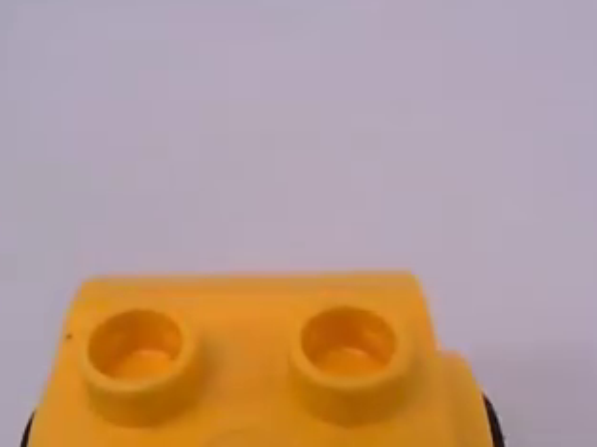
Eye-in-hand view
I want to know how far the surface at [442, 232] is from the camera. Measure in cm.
The camera is 15.2 centimetres from the surface at [442, 232].
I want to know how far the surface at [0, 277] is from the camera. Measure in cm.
The camera is 16.2 centimetres from the surface at [0, 277].
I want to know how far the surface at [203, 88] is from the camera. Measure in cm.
The camera is 18.9 centimetres from the surface at [203, 88].
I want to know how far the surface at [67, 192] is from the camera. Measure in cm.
The camera is 17.4 centimetres from the surface at [67, 192].
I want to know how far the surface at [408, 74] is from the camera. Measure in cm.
The camera is 18.0 centimetres from the surface at [408, 74].
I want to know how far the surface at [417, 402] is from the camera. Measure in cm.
The camera is 7.6 centimetres from the surface at [417, 402].
